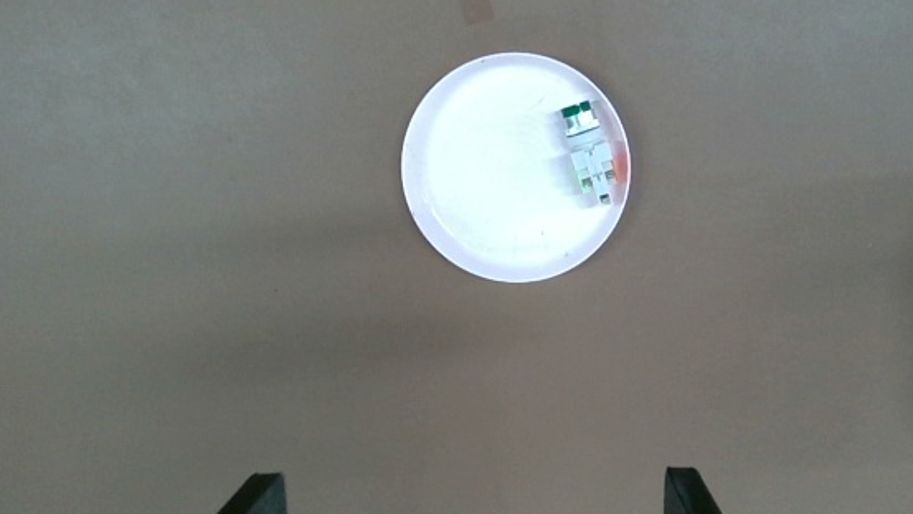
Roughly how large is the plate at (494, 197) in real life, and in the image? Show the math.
Real span ≈ 18.5 cm
Edges: (515, 53), (515, 281)
Apparent span = 281 − 53 = 228 px
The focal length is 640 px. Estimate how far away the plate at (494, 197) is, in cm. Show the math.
Distance = focal length × real span ÷ apparent span = 640 × 18.5 ÷ 228 = 51.9 cm
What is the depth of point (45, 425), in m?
0.606
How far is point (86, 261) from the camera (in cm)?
56.8
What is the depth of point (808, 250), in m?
0.533
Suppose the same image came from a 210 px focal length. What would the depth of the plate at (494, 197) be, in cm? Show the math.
Distance = focal length × real span ÷ apparent span = 210 × 18.5 ÷ 228 = 17.0 cm
